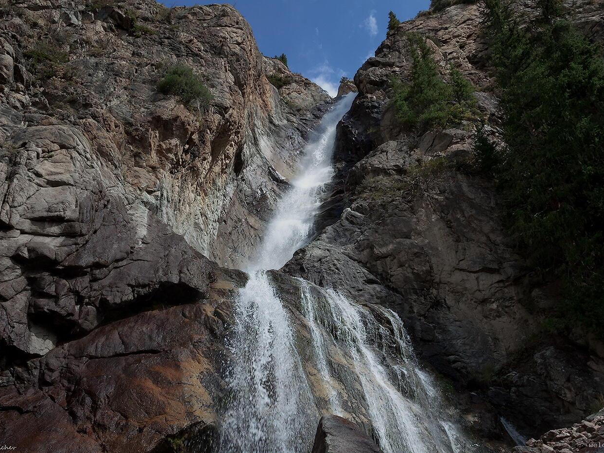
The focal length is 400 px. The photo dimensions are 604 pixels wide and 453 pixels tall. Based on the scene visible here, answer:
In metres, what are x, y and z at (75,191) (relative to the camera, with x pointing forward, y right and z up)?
(10.25, -5.84, 0.91)

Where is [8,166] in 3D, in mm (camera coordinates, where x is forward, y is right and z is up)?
(9656, -7132, 1460)

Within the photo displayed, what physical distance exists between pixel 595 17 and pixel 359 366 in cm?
2367

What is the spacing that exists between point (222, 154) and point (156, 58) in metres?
5.24

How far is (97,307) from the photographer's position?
9.68 m

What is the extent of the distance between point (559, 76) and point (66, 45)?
18.8 metres

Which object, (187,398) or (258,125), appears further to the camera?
(258,125)

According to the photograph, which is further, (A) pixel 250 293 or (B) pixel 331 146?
(B) pixel 331 146

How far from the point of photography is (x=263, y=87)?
32999 mm

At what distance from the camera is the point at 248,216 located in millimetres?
22031

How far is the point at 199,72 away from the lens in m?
19.2

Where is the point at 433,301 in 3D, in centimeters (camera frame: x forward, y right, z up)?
(1499, 491, -280)

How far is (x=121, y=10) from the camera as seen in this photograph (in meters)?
19.8

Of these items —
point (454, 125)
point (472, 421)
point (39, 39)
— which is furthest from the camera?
point (454, 125)

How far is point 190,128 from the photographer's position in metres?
16.0

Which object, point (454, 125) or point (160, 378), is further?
point (454, 125)

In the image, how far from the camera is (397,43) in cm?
3293

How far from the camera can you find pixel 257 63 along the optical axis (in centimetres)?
2820

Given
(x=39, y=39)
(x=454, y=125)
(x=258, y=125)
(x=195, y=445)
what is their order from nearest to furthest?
1. (x=195, y=445)
2. (x=39, y=39)
3. (x=454, y=125)
4. (x=258, y=125)

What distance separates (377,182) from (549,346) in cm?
1004

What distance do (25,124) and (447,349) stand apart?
15300 millimetres

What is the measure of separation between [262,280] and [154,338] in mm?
4520

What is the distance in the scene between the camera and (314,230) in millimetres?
20884
